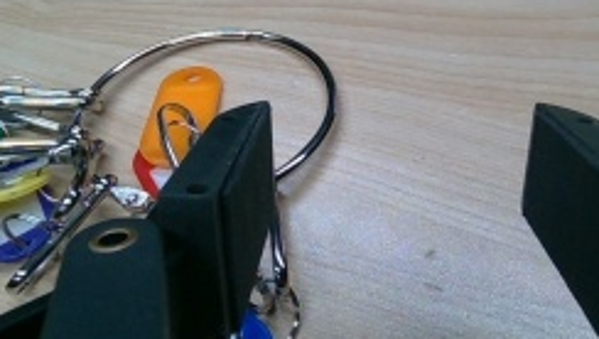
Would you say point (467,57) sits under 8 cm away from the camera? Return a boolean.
False

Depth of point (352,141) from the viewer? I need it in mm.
168 mm.

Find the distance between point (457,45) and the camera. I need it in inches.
7.3 in.

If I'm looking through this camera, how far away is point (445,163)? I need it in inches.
6.2 in.

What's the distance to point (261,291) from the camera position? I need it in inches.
5.5 in.

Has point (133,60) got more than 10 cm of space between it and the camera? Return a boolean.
True

